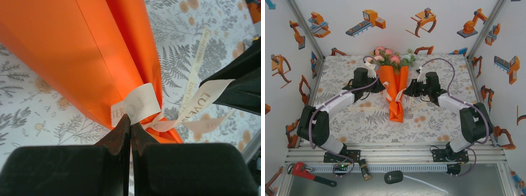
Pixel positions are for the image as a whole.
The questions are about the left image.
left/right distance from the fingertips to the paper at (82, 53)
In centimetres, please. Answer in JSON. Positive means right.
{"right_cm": -5.4}
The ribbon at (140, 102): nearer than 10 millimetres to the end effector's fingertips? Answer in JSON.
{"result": false}
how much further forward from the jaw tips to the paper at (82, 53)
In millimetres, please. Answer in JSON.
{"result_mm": 68}
